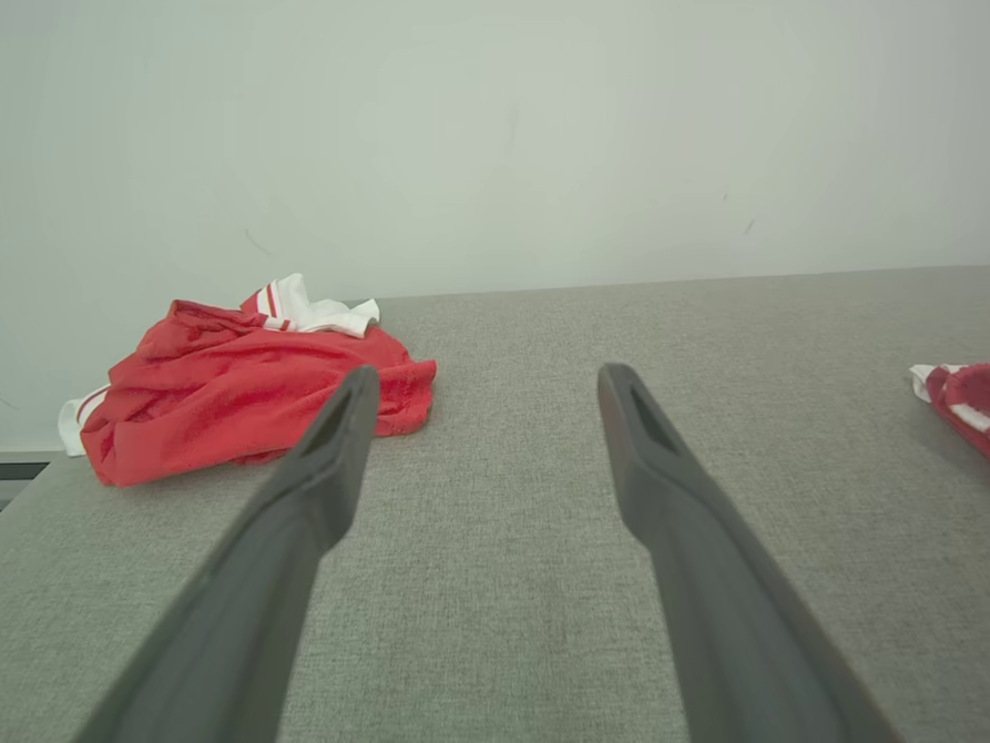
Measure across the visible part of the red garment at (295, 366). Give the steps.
Physical span ≈ 18.4 cm
Endpoints: (103, 402), (404, 347)
Span in pixels = √((404 − 103)² + (402 − 347)²) = 306 px
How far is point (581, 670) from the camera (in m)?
0.190
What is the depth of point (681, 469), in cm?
8.1
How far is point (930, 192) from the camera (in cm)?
59.4
